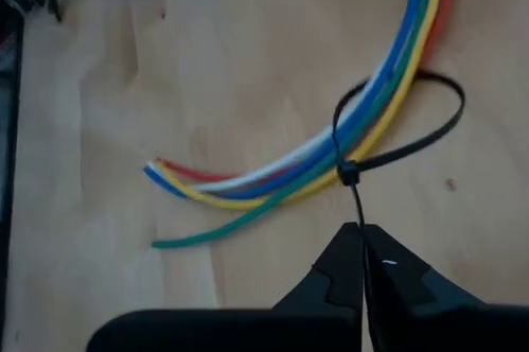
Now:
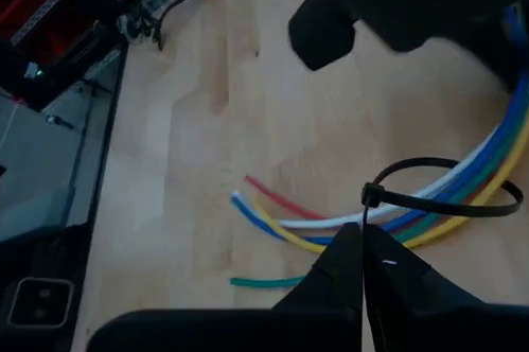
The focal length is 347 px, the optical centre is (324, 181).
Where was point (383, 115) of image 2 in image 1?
[292, 64]
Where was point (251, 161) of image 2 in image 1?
[167, 130]
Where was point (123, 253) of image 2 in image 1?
[45, 246]
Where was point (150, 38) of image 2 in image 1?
[45, 9]
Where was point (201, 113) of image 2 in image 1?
[112, 86]
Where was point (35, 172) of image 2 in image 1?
out of view
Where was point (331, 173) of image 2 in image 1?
[246, 131]
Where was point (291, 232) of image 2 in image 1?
[208, 194]
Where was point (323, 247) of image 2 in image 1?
[244, 207]
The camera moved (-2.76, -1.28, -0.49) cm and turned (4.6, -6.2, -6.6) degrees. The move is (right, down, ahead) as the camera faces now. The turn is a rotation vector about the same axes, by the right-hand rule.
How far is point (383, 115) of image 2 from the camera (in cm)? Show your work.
In image 1: (292, 64)
Lens distortion: small
Corrected for the turn = (292, 64) rotated by (-4.6, 6.2, 6.6) degrees = (342, 94)
Shift in x = 342 − 383 = -41 px
Pixels from centre = 342 − 324 = 18 px
Depth = (focal length × move right − pixels from centre × move ahead) / shift = (347 × (-2.76) − 18 × (-0.49)) / (-41) = (-957.72 − (-8.82)) / (-41) = -948.9 / (-41) = 23.1 cm
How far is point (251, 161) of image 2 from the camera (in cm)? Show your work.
In image 1: (167, 130)
Lens distortion: small
Corrected for the turn = (167, 130) rotated by (-4.6, 6.2, 6.6) degrees = (216, 145)
Shift in x = 216 − 251 = -35 px
Pixels from centre = 216 − 324 = -108 px
Depth = (focal length × move right − pixels from centre × move ahead) / shift = (347 × (-2.76) − (-108) × (-0.49)) / (-35) = (-957.72 − 52.92) / (-35) = -1010.64 / (-35) = 28.9 cm
